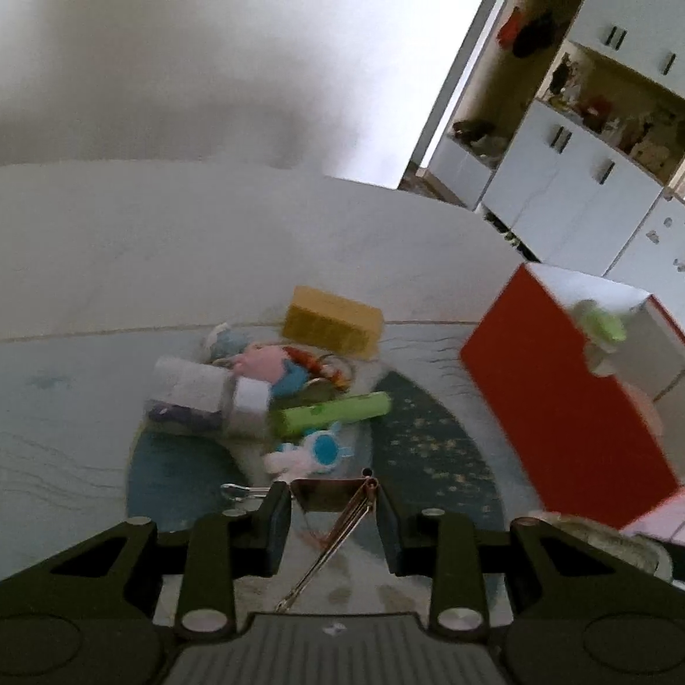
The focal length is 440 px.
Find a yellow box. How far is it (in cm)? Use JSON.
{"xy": [319, 319], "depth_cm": 33.0}
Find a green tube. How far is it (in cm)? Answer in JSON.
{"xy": [290, 421], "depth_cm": 27.1}
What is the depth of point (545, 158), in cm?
203.7
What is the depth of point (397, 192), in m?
0.615
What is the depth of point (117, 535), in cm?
9.0
